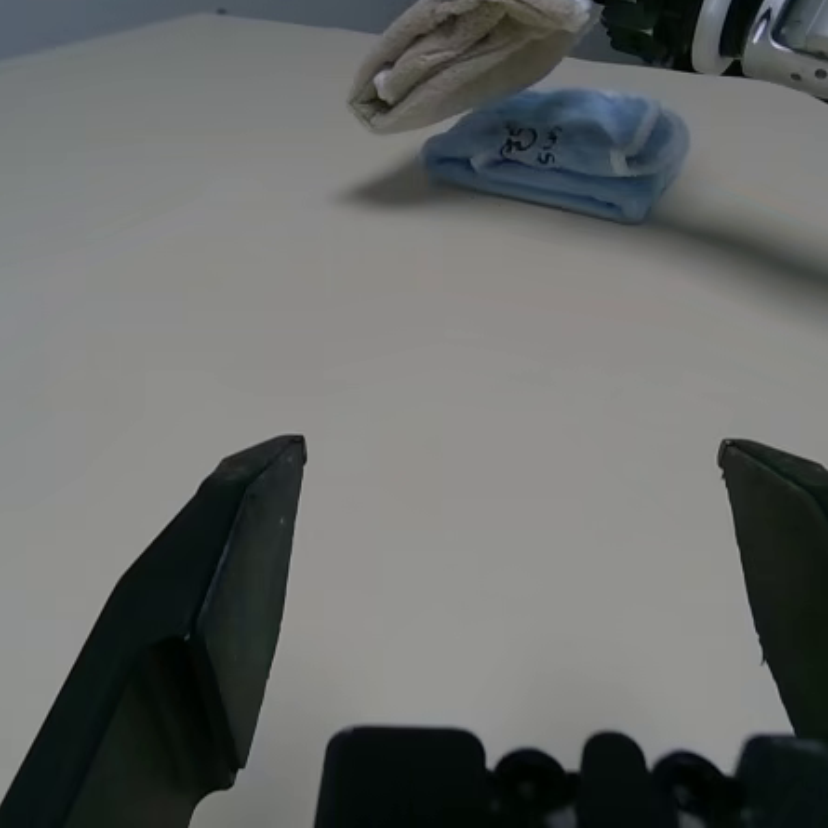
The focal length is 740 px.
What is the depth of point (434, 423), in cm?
33.2
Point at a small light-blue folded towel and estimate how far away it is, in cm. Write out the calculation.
Location: (564, 140)
Edges: (460, 122), (678, 170)
Span in pixels = √((678 − 460)² + (170 − 122)²) = 223 px
Actual span ≈ 14.9 cm
Depth = focal length × actual span / span in pixels = 740 × 14.9 / 223 = 49.4 cm
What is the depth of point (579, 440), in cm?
32.0
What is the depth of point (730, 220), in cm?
48.8
